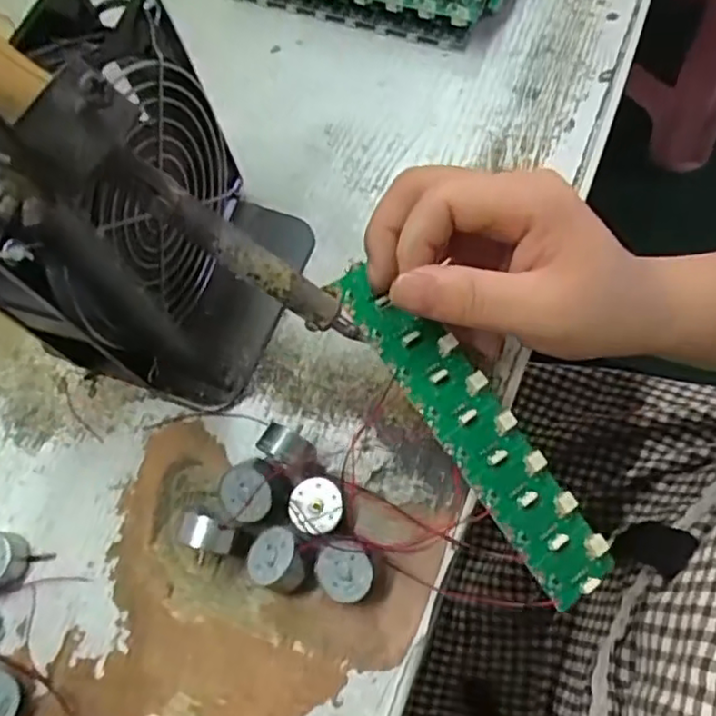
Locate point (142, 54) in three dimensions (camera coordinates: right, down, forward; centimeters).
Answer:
(-8.1, -11.6, 25.4)

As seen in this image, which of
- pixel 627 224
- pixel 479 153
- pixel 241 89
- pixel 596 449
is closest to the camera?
pixel 479 153

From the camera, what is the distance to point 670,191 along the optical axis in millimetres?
1189

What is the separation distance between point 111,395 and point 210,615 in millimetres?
112

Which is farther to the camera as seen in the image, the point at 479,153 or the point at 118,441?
the point at 479,153

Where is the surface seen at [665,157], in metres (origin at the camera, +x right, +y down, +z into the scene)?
(0.545, -0.354, 1.102)

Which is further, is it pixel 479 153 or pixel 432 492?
pixel 479 153

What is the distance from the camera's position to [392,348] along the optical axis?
0.861ft

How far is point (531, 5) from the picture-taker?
37.6 centimetres

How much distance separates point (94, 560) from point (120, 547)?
1.1 centimetres

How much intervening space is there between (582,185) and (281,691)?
10.96 inches

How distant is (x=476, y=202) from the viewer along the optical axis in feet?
0.766

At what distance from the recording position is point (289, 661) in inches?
10.30

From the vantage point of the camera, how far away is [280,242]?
0.347 m

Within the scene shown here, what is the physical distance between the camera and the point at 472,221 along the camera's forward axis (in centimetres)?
23.7

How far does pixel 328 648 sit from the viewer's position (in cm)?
26.1

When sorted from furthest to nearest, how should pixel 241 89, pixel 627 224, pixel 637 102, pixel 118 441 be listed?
1. pixel 627 224
2. pixel 637 102
3. pixel 241 89
4. pixel 118 441

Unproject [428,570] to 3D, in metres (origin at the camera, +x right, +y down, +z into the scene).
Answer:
(0.029, 0.086, 0.262)

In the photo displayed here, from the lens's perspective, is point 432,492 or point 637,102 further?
point 637,102

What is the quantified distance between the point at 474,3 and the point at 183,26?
0.597ft

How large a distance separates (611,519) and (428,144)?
0.314 meters

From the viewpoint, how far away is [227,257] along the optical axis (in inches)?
8.04

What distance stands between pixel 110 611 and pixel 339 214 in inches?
8.34
